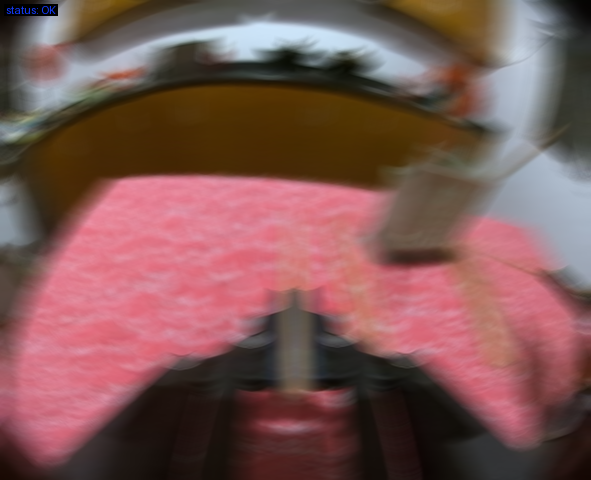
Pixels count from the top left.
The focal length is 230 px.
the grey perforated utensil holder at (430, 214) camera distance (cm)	22.4
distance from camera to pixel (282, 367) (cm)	6.4
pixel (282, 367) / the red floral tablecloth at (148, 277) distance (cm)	22.2
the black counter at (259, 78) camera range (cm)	100.0
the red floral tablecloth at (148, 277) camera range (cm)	21.6
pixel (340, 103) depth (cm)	113.3
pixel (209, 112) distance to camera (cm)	110.1
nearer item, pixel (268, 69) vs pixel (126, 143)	pixel (126, 143)
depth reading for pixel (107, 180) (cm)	126.6
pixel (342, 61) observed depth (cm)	110.1
